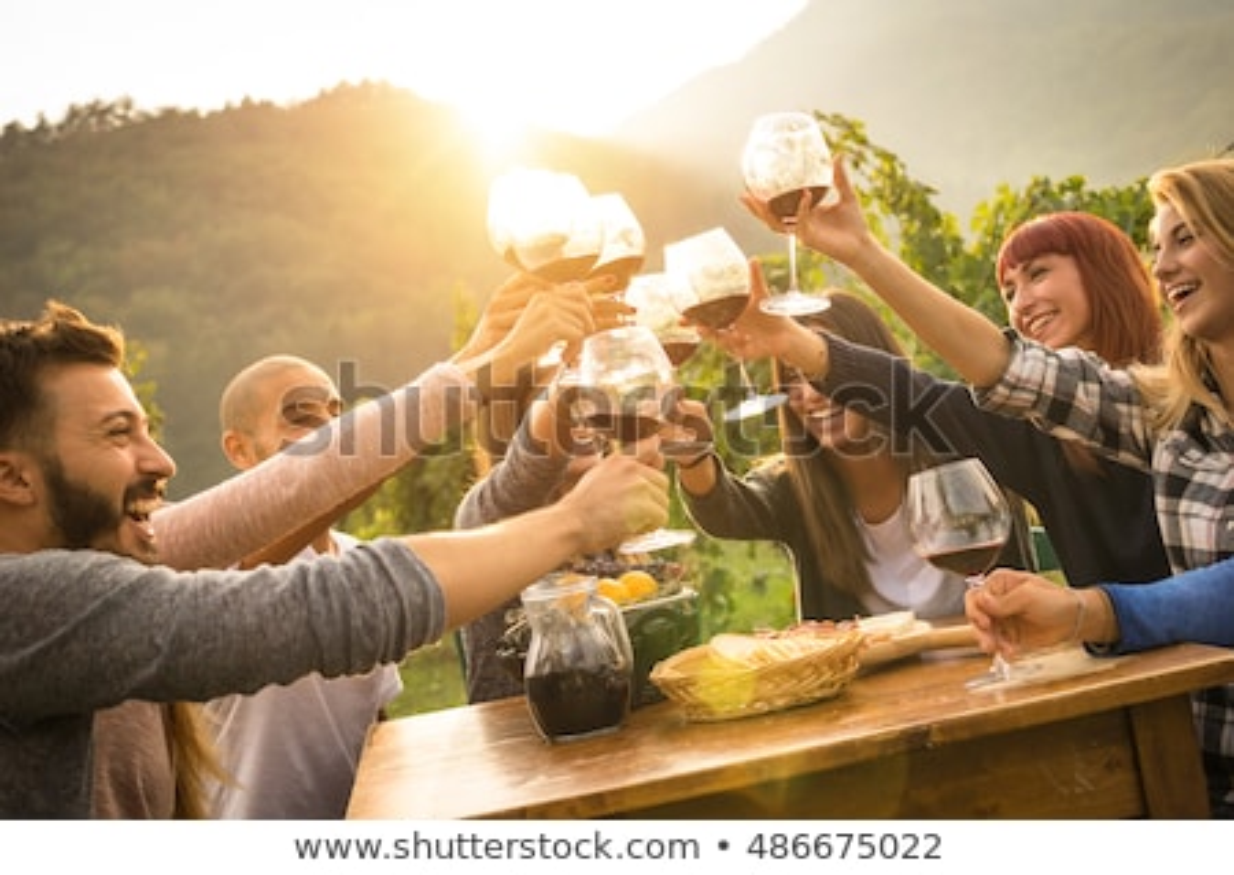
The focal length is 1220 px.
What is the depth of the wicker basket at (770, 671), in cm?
129.2
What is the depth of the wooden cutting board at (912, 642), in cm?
148.3
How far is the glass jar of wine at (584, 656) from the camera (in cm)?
132.1
